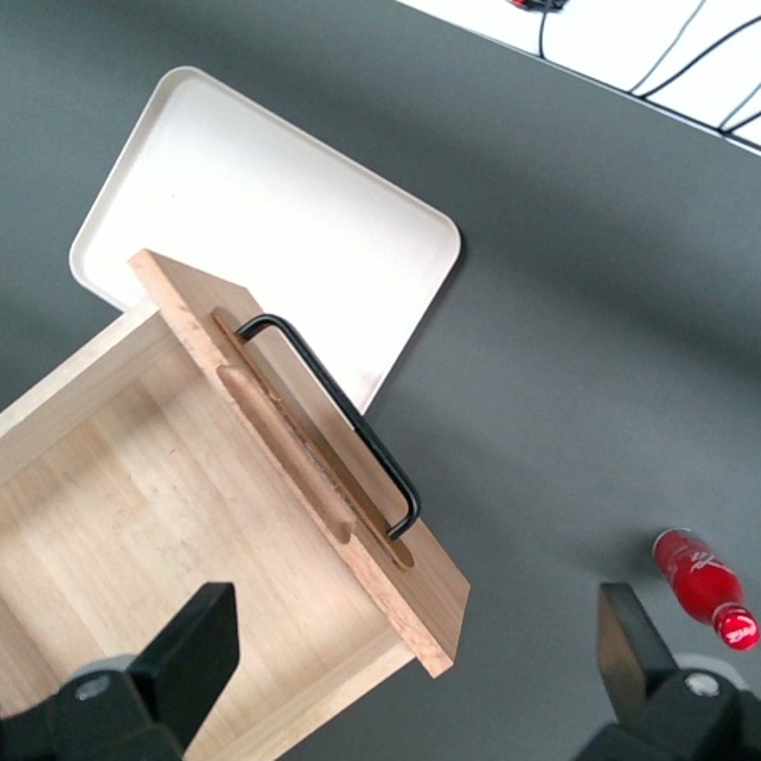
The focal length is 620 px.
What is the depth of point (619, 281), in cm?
62.5
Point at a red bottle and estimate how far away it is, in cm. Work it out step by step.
Position in the image: (705, 586)
Endpoints: (686, 611), (729, 568)
Apparent size = √((729 − 686)² + (611 − 568)²) = 61 px
True size ≈ 5.0 cm
Distance from the camera = focal length × true size ÷ apparent size = 620 × 5.0 ÷ 61 = 50.8 cm
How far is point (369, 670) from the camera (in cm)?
38.1
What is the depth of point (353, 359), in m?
0.656
